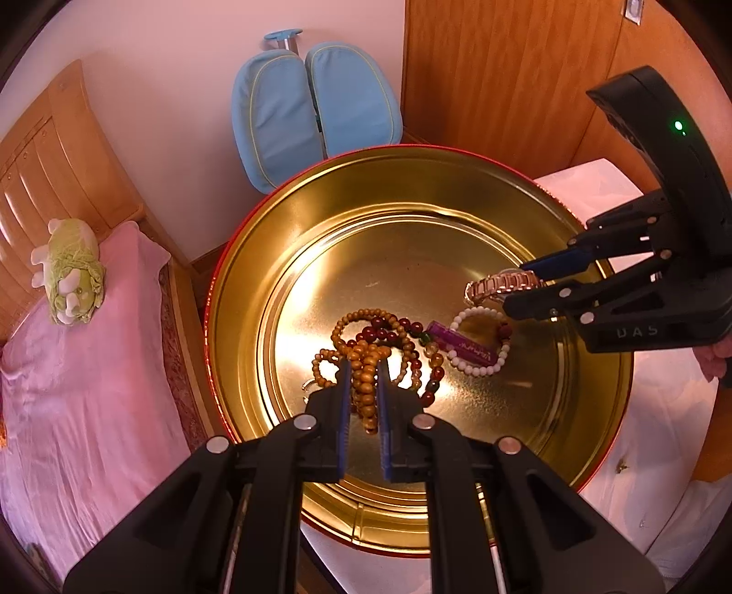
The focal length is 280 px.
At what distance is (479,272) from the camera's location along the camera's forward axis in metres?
0.24

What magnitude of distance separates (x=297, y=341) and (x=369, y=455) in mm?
99

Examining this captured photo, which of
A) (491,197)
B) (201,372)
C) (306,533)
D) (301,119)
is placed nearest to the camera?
(306,533)

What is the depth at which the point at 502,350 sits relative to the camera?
0.20m

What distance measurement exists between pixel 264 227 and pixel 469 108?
35.19 inches

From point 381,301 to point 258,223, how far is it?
0.11m

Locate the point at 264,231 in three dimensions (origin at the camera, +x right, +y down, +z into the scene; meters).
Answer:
(-0.070, -0.048, 0.186)

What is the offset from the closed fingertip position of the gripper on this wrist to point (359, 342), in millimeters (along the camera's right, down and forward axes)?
(-2, -6, 60)

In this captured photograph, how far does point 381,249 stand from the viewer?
0.25 metres

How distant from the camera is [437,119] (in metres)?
0.88

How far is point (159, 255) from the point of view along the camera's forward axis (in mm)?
679

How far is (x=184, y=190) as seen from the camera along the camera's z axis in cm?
81.5

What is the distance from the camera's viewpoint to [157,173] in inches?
27.17

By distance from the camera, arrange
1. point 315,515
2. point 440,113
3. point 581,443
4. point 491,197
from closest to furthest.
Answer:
point 315,515 < point 581,443 < point 491,197 < point 440,113

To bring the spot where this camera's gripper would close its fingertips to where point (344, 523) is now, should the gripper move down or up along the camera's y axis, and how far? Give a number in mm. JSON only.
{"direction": "down", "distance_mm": 70}

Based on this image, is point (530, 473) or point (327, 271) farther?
point (327, 271)

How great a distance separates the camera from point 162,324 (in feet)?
2.02

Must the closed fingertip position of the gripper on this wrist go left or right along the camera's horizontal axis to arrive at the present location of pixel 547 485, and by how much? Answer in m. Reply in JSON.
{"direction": "right", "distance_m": 0.045}

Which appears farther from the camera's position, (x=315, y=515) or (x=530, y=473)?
(x=315, y=515)

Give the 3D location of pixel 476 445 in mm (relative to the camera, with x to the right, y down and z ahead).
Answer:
(34, 43, 70)

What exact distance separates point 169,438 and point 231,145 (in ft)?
2.96

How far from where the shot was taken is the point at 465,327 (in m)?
0.21

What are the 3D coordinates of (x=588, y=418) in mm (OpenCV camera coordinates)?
(150, 80, 130)

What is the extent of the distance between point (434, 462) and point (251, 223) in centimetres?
16.7

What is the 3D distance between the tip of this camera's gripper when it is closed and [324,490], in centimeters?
8.8

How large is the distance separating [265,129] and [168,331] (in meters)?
0.58

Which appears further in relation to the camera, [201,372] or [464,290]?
[201,372]
